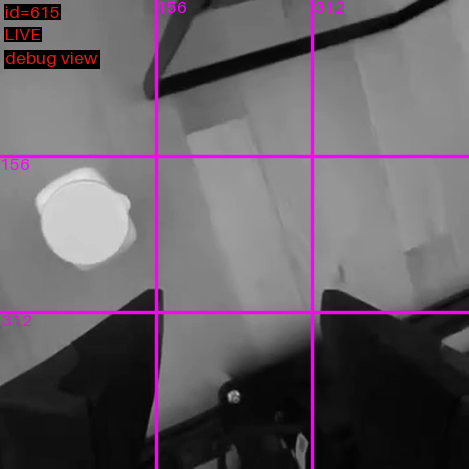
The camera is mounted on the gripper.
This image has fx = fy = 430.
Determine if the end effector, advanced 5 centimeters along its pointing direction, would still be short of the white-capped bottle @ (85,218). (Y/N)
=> Y
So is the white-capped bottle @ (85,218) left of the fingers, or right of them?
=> Pretty sure it's left.
